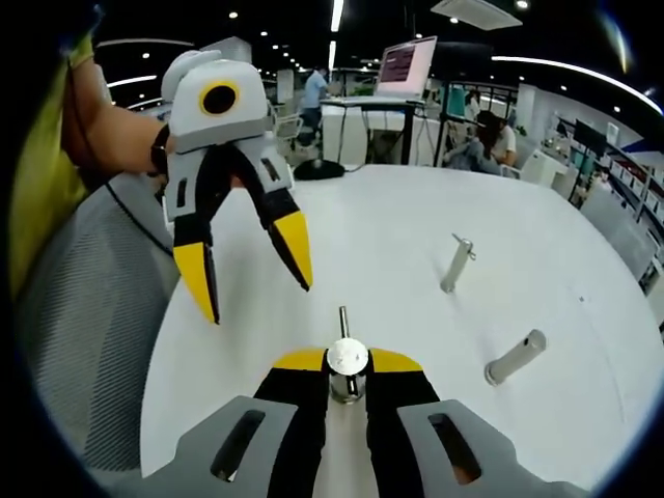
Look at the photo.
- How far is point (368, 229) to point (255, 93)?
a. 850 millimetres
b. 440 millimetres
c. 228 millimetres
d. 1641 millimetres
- c
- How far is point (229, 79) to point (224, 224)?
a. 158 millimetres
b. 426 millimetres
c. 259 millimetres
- c
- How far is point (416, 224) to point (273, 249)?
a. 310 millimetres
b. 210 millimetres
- b
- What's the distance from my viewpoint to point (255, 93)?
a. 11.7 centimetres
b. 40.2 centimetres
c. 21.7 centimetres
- a
